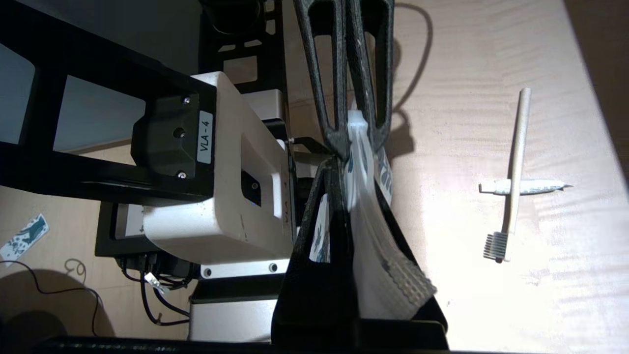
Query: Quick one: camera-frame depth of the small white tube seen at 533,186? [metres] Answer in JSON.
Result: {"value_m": 0.289}
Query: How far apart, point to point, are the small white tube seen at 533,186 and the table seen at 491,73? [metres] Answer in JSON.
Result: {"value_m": 0.129}
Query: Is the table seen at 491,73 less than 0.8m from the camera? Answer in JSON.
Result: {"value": true}
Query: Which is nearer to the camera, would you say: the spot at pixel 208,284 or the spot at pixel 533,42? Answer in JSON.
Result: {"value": "spot at pixel 533,42"}
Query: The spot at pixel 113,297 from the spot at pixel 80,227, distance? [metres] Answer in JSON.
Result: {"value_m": 0.354}
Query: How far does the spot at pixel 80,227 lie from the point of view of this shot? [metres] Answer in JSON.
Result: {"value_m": 1.333}
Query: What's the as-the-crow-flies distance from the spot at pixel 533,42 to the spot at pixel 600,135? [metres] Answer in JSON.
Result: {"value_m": 0.117}
